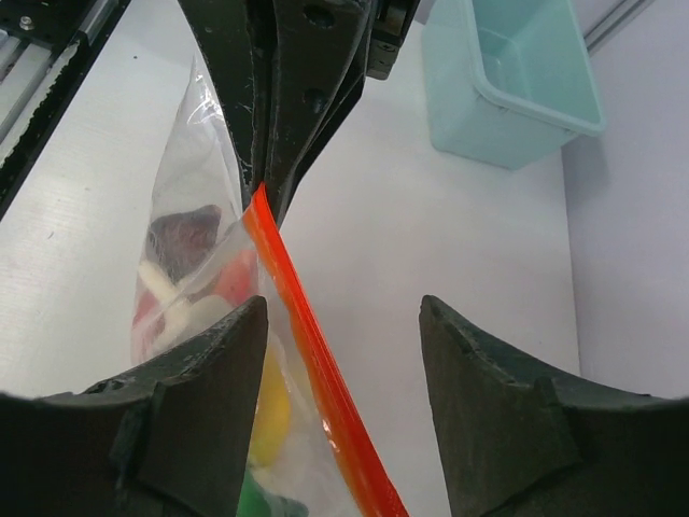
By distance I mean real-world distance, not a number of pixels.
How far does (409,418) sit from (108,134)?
452 millimetres

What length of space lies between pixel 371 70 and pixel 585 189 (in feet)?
2.118

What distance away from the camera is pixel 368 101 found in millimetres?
611

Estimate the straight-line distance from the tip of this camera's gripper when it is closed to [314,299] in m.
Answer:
0.325

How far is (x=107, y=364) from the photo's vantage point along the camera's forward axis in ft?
1.233

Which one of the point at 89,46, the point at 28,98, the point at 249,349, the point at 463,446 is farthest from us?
the point at 89,46

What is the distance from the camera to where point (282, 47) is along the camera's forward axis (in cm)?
11.1

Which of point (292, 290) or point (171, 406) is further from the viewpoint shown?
point (292, 290)

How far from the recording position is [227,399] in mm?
94

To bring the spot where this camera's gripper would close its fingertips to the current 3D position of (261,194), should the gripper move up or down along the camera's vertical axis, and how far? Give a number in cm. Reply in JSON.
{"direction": "up", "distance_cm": 4.1}

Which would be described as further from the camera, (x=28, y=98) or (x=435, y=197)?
(x=435, y=197)

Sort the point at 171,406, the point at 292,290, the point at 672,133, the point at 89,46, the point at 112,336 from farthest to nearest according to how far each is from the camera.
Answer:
the point at 672,133 > the point at 89,46 > the point at 112,336 > the point at 292,290 > the point at 171,406

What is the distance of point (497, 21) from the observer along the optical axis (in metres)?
0.700

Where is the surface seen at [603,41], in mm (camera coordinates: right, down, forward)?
(454, -385, 739)

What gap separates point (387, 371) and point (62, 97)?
464mm

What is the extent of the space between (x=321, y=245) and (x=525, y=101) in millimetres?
302

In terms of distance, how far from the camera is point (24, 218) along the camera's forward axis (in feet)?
1.293

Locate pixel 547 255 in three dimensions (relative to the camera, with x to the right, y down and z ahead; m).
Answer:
(0.303, -0.004, 0.635)

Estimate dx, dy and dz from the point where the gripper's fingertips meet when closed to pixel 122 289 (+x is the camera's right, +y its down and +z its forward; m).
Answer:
(-0.216, 0.013, 0.253)

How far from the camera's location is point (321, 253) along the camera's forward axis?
1.623 ft

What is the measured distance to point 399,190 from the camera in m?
0.574

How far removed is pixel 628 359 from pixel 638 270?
0.118m

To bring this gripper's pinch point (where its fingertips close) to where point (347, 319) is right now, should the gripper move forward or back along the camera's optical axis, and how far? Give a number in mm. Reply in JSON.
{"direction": "forward", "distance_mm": 328}

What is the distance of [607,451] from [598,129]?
1.986 feet

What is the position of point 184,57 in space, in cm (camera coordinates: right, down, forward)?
(-20.5, -25.1, 52.3)

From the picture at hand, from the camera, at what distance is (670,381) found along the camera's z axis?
0.481m

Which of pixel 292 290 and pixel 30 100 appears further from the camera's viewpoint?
pixel 30 100
